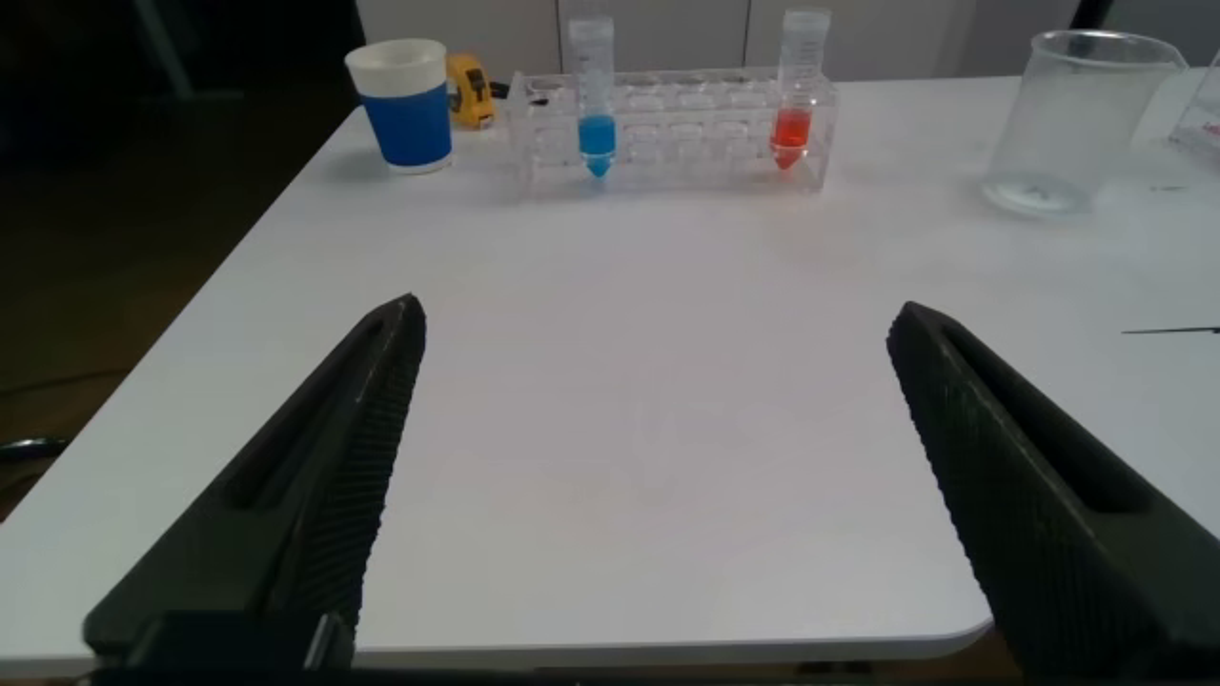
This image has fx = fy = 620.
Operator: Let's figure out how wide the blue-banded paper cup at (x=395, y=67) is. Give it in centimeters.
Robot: 6.4
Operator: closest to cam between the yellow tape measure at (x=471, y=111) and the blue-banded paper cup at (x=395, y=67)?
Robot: blue-banded paper cup
